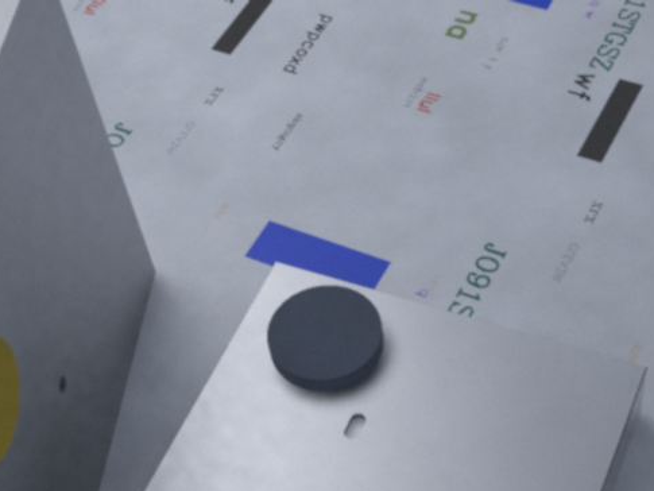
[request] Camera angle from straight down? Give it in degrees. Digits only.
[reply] 40
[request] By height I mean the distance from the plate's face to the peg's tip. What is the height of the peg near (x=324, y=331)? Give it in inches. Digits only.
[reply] 0.4
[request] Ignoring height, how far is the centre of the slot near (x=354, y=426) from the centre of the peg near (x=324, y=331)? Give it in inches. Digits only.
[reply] 1.7
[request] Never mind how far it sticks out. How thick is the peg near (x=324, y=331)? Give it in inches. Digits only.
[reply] 1.9
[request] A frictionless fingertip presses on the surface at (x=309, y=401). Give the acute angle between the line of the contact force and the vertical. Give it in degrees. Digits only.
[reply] 0
